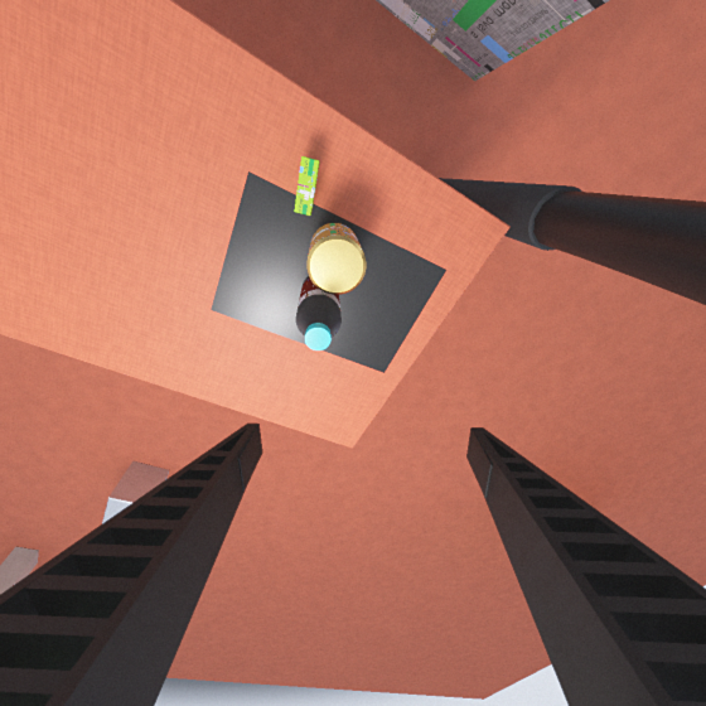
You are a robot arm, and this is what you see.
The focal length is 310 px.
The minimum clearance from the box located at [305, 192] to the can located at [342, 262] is 2.4 cm.
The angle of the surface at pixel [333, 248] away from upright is 90°.
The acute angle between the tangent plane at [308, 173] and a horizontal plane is 0°.
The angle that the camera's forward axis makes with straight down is 30°.
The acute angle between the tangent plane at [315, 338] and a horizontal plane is 0°.
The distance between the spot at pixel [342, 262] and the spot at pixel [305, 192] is 10.4 cm.
